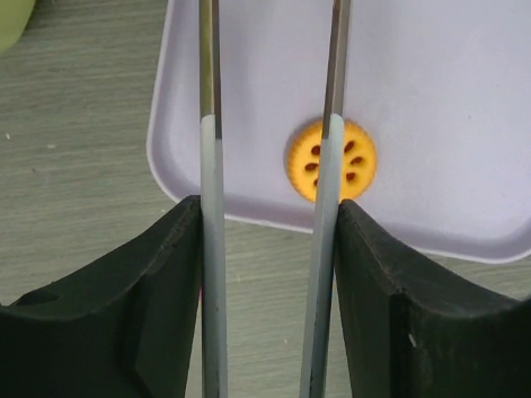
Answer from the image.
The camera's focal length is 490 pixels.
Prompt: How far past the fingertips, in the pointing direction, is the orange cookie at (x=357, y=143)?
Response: About 7.7 centimetres

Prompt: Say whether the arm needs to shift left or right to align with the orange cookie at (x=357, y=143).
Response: Right

